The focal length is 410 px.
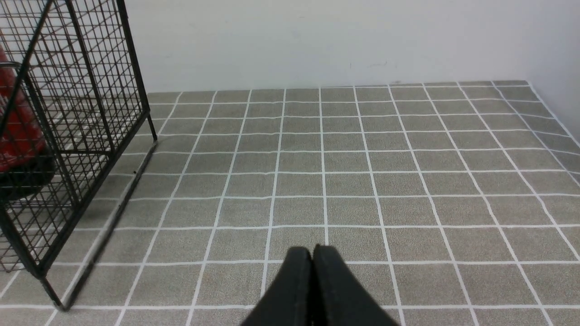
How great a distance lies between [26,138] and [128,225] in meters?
0.11

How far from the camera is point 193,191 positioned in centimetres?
42.7

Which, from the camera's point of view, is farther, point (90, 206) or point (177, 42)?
point (177, 42)

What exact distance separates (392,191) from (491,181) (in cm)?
10.4

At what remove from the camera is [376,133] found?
1.640 feet

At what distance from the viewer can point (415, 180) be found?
0.43 m

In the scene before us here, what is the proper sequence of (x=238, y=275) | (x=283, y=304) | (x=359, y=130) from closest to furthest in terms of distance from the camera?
1. (x=283, y=304)
2. (x=238, y=275)
3. (x=359, y=130)

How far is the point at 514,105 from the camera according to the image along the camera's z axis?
0.55 meters

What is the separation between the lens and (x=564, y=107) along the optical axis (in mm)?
590

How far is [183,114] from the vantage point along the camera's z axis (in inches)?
22.04

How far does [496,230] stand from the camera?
0.37 metres

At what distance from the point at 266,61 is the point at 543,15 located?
37.8cm

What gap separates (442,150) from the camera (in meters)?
0.47

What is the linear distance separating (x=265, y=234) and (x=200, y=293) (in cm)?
7.7

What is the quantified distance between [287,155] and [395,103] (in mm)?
186

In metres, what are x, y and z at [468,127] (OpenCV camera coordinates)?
(0.207, -0.052, 0.504)

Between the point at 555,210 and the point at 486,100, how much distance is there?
0.710 ft

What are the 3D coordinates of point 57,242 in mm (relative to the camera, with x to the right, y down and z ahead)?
(-183, 54, 314)

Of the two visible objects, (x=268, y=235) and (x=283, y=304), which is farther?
(x=268, y=235)

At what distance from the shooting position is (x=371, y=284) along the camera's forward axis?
0.32m

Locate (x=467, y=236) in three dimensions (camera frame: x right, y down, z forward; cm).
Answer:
(14.8, 5.8, 36.1)

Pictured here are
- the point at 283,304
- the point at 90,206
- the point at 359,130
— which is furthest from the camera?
the point at 359,130

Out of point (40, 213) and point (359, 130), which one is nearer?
point (40, 213)
